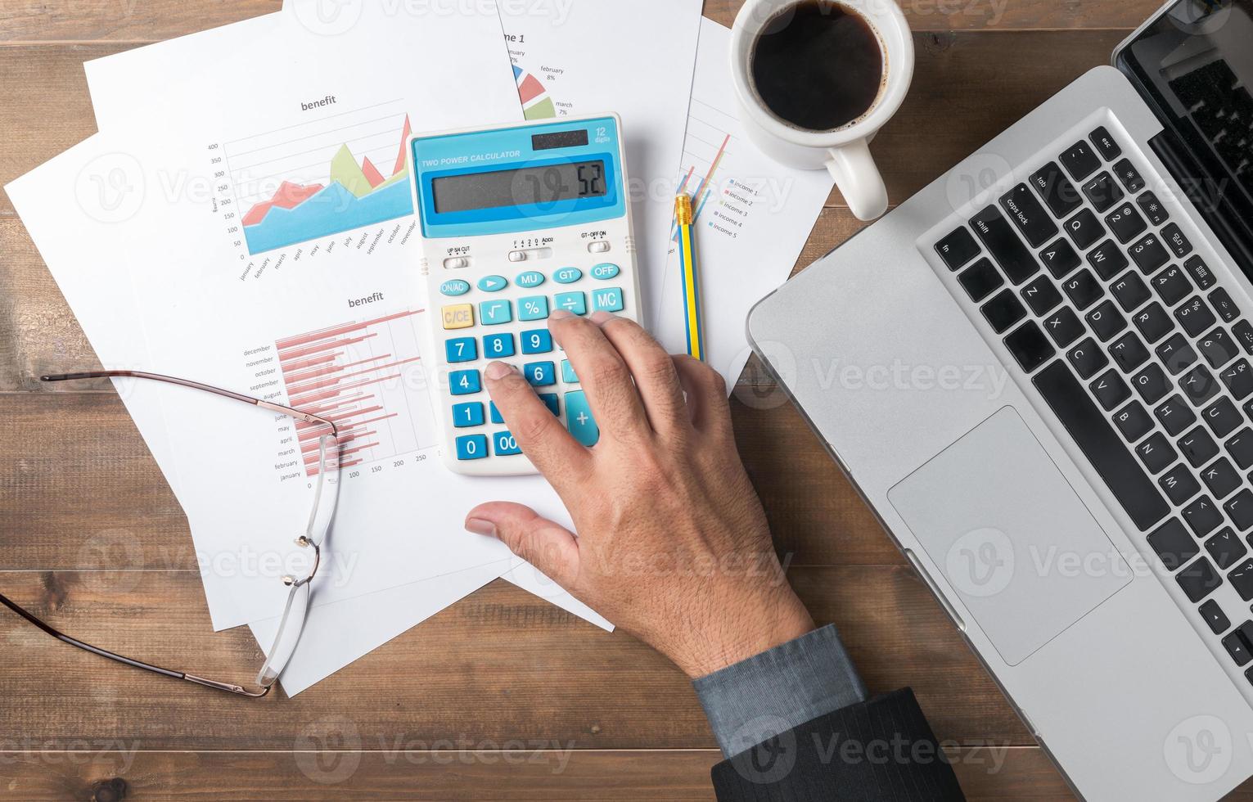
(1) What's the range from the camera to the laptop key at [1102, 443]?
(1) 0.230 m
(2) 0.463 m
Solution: 2
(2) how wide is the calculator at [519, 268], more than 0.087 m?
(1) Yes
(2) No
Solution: 1
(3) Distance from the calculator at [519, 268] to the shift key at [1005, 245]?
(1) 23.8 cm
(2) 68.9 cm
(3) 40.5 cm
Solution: 1
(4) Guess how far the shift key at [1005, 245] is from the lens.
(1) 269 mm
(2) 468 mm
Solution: 2
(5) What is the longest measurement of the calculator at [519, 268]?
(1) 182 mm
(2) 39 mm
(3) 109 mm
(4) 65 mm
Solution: 1
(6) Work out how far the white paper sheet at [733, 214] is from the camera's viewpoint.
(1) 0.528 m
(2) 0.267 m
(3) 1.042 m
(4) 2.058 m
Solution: 1
